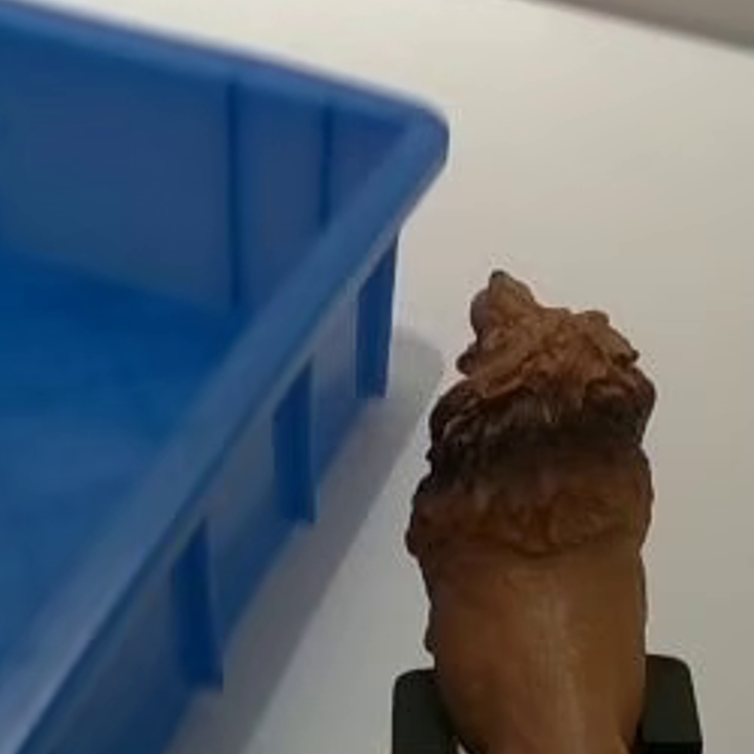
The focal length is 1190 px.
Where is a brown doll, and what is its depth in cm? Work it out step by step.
Pixel: (535, 496)
Edges: (429, 608), (643, 610)
Size in the image = √((643 - 429)² + (610 - 608)²) = 214 px
True size ≈ 2.9 cm
Depth = focal length · true size / size in the image = 1190 · 2.9 / 214 = 16.1 cm
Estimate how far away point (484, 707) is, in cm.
15.3
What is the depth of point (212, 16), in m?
0.458
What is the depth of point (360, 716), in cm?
23.4
